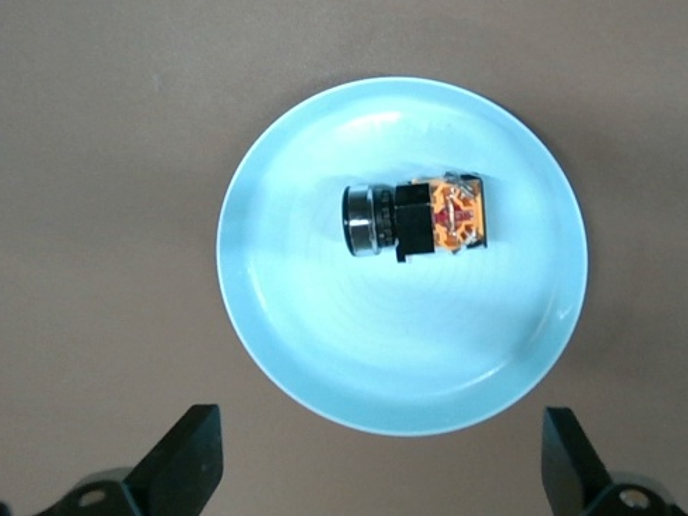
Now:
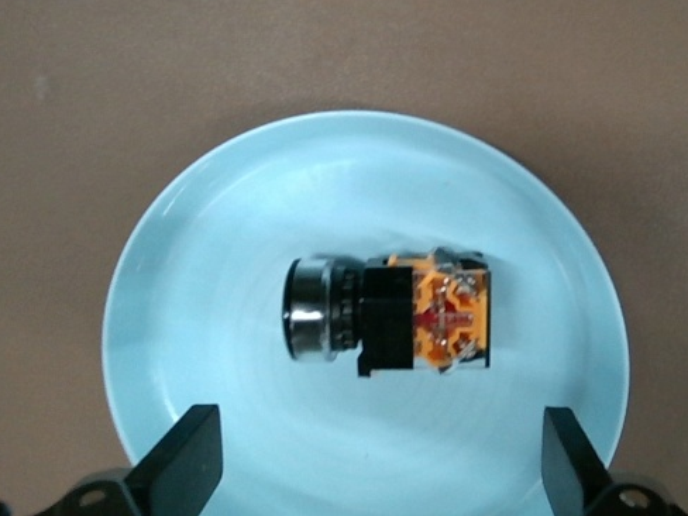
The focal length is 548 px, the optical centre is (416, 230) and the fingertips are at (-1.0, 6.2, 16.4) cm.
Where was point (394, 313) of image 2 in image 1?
[418, 214]
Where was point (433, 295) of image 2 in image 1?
[444, 200]
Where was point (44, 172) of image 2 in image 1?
[162, 143]
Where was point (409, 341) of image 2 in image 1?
[430, 233]
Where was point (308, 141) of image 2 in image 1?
[348, 103]
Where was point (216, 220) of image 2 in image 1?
[288, 165]
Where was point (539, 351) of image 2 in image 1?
[524, 237]
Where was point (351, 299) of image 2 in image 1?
[388, 208]
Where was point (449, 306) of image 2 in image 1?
[456, 207]
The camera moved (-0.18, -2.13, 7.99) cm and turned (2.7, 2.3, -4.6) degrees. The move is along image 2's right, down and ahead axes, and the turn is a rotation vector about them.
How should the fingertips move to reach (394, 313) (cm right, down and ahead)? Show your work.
Match in image 1: (418, 214)
Lens distortion: small
With the camera's turn undone = (418, 214) rotated by (-2.7, -2.3, 4.6) degrees = (396, 239)
Shift in y = 239 - 313 = -74 px
Pixels from centre = 239 - 230 = 9 px
Depth = (focal length * move down - pixels from centre * move ahead) / shift = (548 * (-2.13) - 9 * 7.99) / (-74) = (-1167.24 - 71.91) / (-74) = -1239.15 / (-74) = 16.7 cm
Right of the camera = (x - centre x) * depth / focal length = (394 - 416) * 16.7 / 548 = -0.7 cm
Down from the camera = (y - centre y) * depth / focal length = (313 - 230) * 16.7 / 548 = 2.5 cm
From the fingertips = (right, down, depth) - fingertips = (-0.7, 2.5, 16.7) - (-1.0, 6.2, 16.4) = (0.3, -3.7, 0.3) cm
Would the fingertips close on that exact spot? no
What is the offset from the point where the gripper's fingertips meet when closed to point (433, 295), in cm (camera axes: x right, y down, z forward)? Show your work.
Match in image 1: (444, 200)
Lens distortion: small
With the camera's turn undone = (444, 200) rotated by (-2.7, -2.3, 4.6) degrees = (423, 227)
Shift in y = 227 - 295 = -68 px
Pixels from centre = 227 - 230 = -3 px
Depth = (focal length * move down - pixels from centre * move ahead) / shift = (548 * (-2.13) - (-3) * 7.99) / (-68) = (-1167.24 - (-23.97)) / (-68) = -1143.27 / (-68) = 16.8 cm
Right of the camera = (x - centre x) * depth / focal length = (433 - 416) * 16.8 / 548 = 0.5 cm
Down from the camera = (y - centre y) * depth / focal length = (295 - 230) * 16.8 / 548 = 2.0 cm
From the fingertips = (right, down, depth) - fingertips = (0.5, 2.0, 16.8) - (-1.0, 6.2, 16.4) = (1.5, -4.2, 0.4) cm
Would the fingertips close on that exact spot? no
